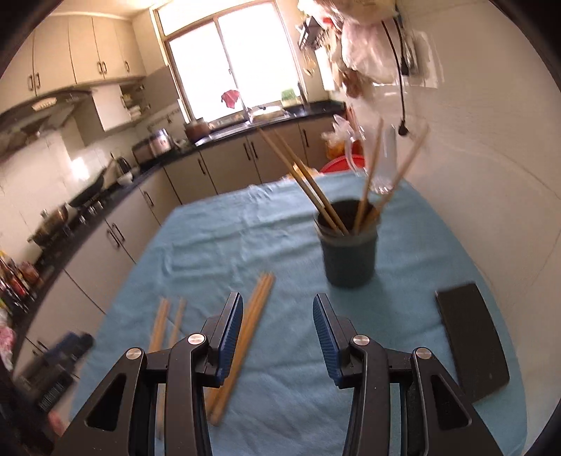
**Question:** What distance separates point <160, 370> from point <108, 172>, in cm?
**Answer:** around 204.7 centimetres

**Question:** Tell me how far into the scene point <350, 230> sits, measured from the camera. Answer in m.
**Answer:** around 0.287 metres

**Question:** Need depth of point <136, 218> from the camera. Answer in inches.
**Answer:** around 46.1 inches

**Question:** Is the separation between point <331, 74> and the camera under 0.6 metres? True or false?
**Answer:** false

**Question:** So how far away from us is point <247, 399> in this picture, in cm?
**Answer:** around 19.6 centimetres

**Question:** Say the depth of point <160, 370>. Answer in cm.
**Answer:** around 6.1 centimetres

